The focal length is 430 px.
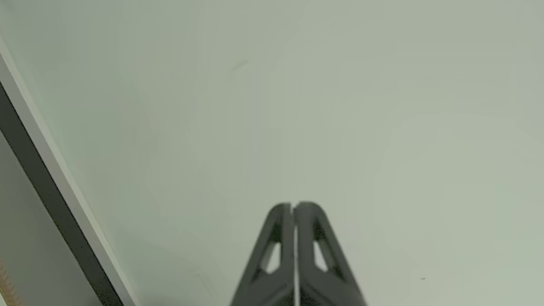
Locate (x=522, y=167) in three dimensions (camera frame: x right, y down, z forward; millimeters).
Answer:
(356, 21, 597)

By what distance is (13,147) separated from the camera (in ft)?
2.147

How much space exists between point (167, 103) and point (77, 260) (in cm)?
36.4

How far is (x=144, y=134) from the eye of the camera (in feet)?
2.076

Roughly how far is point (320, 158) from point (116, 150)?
0.997 ft

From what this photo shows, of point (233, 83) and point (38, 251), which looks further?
point (38, 251)

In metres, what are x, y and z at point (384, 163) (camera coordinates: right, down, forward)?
(0.162, 0.016, 0.617)

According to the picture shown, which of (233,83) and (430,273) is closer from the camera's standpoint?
(233,83)

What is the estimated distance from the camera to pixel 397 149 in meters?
0.604

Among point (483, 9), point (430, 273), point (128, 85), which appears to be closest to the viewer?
point (483, 9)

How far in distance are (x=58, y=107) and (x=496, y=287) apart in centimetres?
75.4

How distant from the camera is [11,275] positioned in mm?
619

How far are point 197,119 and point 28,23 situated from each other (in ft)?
0.806

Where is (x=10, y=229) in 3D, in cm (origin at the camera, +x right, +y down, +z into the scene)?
(-38.5, 11.4, 63.2)

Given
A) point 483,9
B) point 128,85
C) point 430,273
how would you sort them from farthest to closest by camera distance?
point 430,273
point 128,85
point 483,9

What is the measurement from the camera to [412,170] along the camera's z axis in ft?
2.022

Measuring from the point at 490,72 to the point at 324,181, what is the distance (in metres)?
0.265

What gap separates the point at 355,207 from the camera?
2.158 ft

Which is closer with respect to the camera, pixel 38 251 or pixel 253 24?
pixel 253 24

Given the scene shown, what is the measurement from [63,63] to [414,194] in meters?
0.527

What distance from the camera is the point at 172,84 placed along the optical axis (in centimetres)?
59.0

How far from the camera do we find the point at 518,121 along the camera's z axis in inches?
22.26

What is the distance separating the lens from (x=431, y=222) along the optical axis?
0.657 meters
